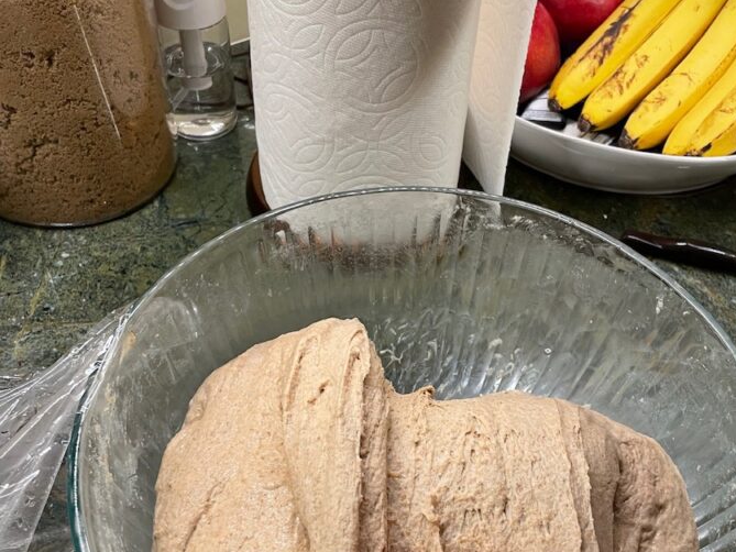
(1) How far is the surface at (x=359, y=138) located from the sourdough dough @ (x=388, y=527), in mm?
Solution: Roughly 219 mm
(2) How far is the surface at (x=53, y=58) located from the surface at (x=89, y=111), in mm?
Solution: Roughly 39 mm
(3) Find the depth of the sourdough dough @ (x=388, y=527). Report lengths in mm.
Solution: Roughly 486 mm
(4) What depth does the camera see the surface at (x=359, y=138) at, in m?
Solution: Roughly 0.599 m
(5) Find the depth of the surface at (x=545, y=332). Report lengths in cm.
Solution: Roughly 64.2 cm
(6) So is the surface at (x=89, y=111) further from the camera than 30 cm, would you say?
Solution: Yes
